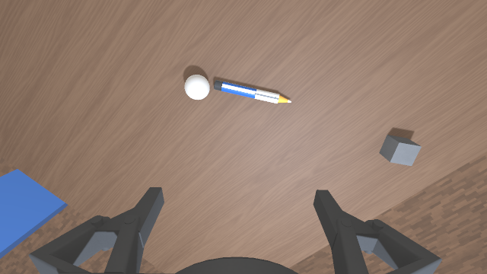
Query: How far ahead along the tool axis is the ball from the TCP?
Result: 233 millimeters.
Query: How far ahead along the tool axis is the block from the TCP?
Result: 201 millimeters.
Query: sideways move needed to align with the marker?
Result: Right 14 millimeters.
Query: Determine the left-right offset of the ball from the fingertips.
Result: Left 67 millimeters.
